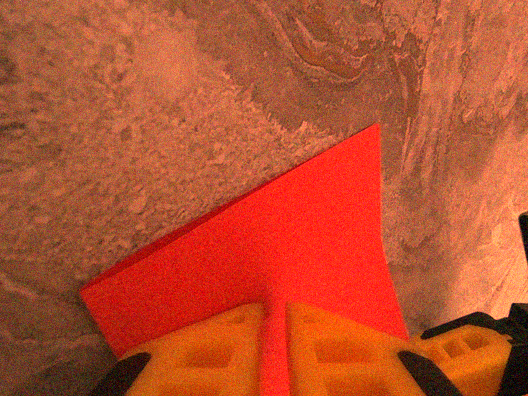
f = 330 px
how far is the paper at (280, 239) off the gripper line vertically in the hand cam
Up by 2.2 cm.
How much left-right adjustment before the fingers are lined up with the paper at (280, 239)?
Right by 0.2 cm.
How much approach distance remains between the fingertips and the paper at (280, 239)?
0.8 cm.
